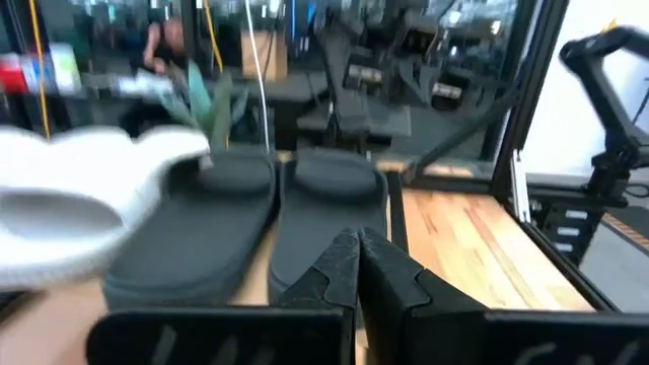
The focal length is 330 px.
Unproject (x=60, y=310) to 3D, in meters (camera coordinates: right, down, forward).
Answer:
(-0.306, 0.143, 0.373)

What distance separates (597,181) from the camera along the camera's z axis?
74.7cm

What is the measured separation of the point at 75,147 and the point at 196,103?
37.5 cm

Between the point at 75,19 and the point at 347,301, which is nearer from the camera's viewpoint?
the point at 347,301

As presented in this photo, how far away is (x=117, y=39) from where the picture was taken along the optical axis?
281.2cm

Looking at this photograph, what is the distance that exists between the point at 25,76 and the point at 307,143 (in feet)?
6.646

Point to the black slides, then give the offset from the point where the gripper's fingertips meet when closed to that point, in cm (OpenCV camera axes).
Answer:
[325, 207], offset (-1.2, -0.1, 17.2)

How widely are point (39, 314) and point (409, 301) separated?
0.473 m

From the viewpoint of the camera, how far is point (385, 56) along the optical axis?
0.477 m

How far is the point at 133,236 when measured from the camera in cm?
21.8

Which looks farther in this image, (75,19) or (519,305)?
(75,19)

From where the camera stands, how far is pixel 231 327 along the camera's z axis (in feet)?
0.116

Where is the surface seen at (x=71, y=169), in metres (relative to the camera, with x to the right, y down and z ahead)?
(-0.188, -0.012, 0.239)

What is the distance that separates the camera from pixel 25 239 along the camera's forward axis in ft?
0.711

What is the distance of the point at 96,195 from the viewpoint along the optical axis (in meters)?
0.223

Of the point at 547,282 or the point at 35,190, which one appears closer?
the point at 35,190

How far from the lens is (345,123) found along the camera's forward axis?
700 mm

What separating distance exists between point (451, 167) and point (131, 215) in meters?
0.731
